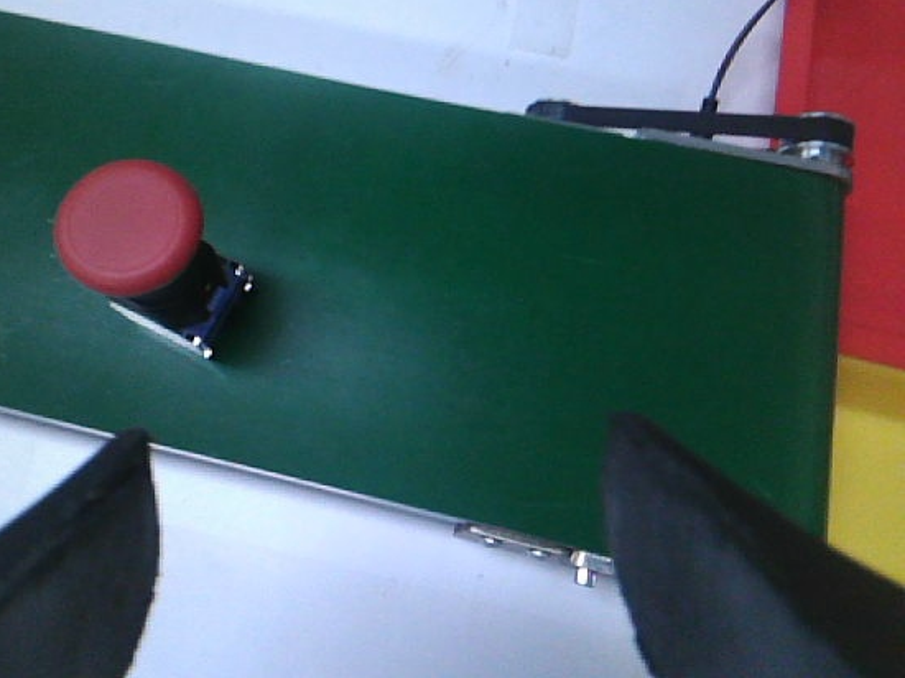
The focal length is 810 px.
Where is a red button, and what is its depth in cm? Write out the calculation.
Location: (127, 229)
Opposite edges: (55, 227), (201, 227)
Span in the image = 201 − 55 = 146 px
True span ≈ 3.7 cm
Distance = focal length × true span ÷ span in the image = 810 × 3.7 ÷ 146 = 20.5 cm
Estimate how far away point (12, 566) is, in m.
0.078
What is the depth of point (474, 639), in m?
0.310
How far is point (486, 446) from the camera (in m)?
0.264
